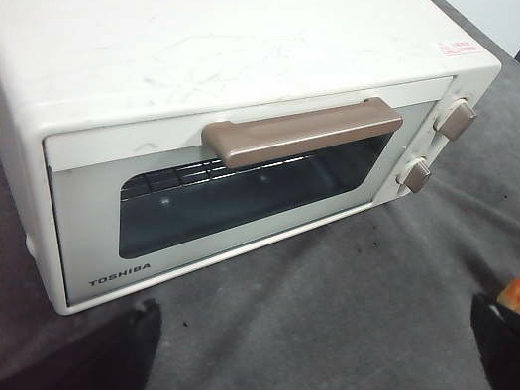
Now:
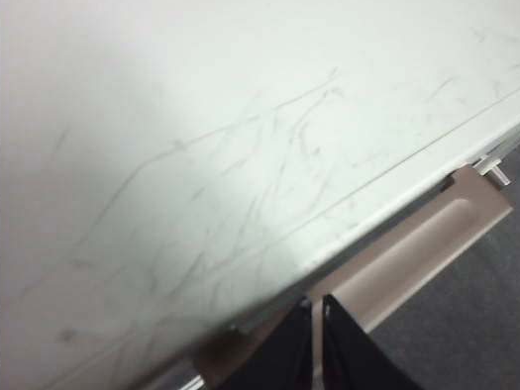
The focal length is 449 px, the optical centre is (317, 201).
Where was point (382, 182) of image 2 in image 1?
[321, 76]
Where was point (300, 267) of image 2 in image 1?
[268, 94]
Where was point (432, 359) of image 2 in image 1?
[366, 307]
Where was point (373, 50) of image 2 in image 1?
[328, 29]
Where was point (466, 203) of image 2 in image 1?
[372, 110]
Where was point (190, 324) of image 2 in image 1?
[207, 95]
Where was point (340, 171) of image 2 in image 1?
[298, 66]
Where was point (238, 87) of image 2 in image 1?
[247, 23]
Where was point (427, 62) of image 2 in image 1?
[359, 41]
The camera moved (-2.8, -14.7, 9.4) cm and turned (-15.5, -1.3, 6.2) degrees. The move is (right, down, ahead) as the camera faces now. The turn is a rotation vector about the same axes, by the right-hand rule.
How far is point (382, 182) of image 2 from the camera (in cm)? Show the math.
Same point in image 1: (321, 76)
Lens distortion: small
With the camera's turn undone = (321, 76) rotated by (15.5, 1.3, -6.2) degrees = (310, -69)
Parallax in y = -69 − 182 = -251 px
Pixels from centre = -69 − 201 = -270 px
Depth = (focal length × move down − pixels from centre × move ahead) ÷ parallax = (449 × (-14.7) − (-270) × 9.4) ÷ (-251) = (-6600.3 − (-2538)) ÷ (-251) = -4062.3 ÷ (-251) = 16.2 cm
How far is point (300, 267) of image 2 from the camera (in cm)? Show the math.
Same point in image 1: (268, 94)
Lens distortion: small
With the camera's turn undone = (268, 94) rotated by (15.5, 1.3, -6.2) degrees = (254, -40)
Parallax in y = -40 − 267 = -307 px
Pixels from centre = -40 − 201 = -241 px
Depth = (focal length × move down − pixels from centre × move ahead) ÷ parallax = (449 × (-14.7) − (-241) × 9.4) ÷ (-307) = (-6600.3 − (-2265.4)) ÷ (-307) = -4334.9 ÷ (-307) = 14.1 cm
